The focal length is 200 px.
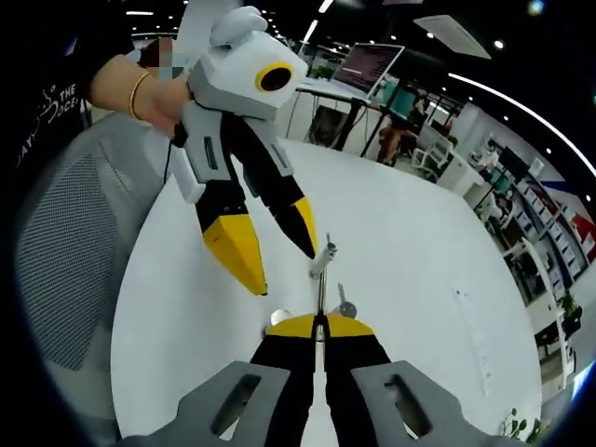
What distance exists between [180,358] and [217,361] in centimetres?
4.2

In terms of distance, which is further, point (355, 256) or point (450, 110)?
point (450, 110)

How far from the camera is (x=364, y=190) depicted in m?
0.463

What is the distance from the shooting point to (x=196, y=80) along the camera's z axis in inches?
3.37

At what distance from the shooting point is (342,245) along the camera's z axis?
317mm

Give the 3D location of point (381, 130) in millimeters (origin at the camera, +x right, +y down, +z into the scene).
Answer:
(801, -1090, 1941)

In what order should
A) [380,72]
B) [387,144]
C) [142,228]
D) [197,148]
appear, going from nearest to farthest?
[197,148], [142,228], [380,72], [387,144]

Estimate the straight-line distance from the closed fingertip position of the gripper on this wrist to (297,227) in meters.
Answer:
0.067

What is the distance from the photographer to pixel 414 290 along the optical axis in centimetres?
29.6

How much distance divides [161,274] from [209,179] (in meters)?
0.180

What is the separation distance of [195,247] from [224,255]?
6.70 inches

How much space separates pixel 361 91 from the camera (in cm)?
51.3

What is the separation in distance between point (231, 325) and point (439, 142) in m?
4.061

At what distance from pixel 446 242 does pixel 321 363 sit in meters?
0.450

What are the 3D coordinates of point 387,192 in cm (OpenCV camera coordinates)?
(21.0, -9.5, 50.2)

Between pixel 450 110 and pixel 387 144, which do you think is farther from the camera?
pixel 450 110

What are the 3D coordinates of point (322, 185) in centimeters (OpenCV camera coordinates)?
(2.6, -8.9, 41.8)

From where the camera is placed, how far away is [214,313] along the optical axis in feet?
0.607

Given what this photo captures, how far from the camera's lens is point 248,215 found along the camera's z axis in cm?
10.8

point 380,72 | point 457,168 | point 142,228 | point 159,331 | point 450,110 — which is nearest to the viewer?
point 159,331

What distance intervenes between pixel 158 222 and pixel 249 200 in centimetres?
15.6

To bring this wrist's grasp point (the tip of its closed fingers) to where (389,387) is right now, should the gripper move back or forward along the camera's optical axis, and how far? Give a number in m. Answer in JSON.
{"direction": "back", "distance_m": 0.083}

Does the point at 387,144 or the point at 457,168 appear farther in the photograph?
the point at 457,168

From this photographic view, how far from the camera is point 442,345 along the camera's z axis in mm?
230

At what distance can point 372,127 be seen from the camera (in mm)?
1811

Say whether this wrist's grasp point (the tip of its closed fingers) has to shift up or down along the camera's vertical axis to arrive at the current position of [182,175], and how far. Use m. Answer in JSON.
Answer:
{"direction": "up", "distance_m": 0.091}

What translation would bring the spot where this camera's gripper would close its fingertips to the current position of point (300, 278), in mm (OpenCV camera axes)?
(-17, 6, 126)
